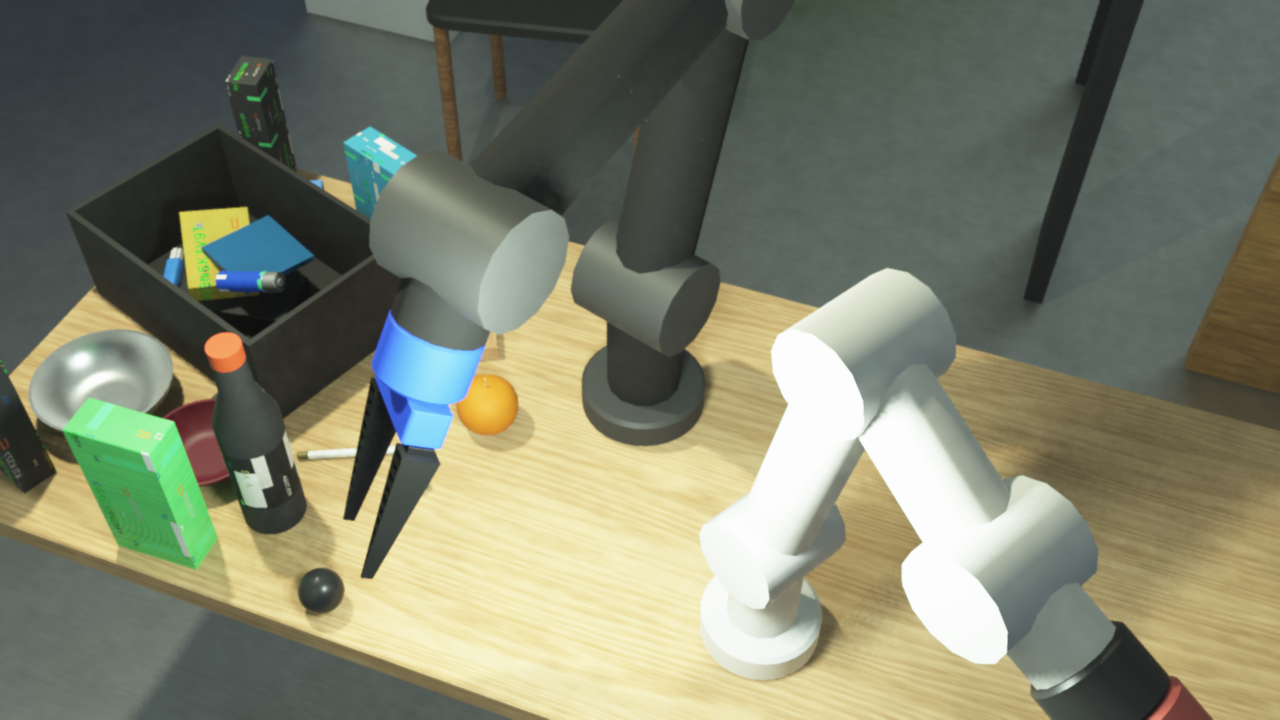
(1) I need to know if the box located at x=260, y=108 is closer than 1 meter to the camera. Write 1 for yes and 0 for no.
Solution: 0
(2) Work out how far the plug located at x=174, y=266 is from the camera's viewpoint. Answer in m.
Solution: Maybe 1.4 meters.
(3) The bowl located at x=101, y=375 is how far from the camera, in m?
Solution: The bowl located at x=101, y=375 sits about 1.4 meters away.
